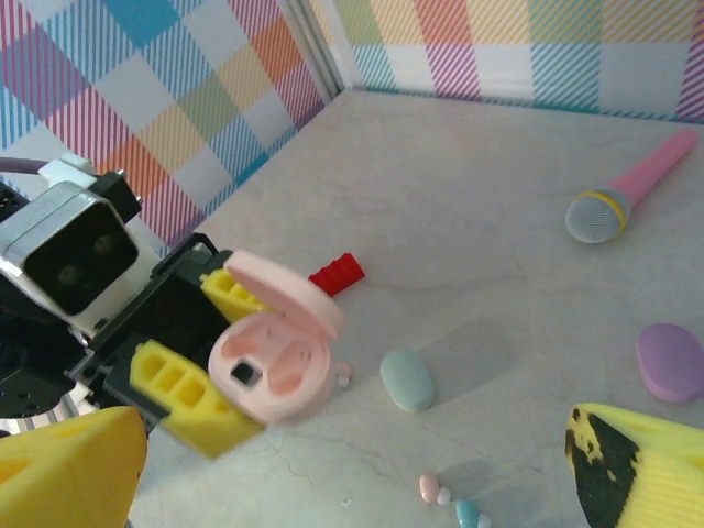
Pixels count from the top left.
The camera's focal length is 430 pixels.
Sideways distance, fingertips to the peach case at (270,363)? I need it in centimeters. 3.2 to the left
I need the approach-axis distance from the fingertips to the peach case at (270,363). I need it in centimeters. 6.9
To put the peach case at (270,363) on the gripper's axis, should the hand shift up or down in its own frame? down
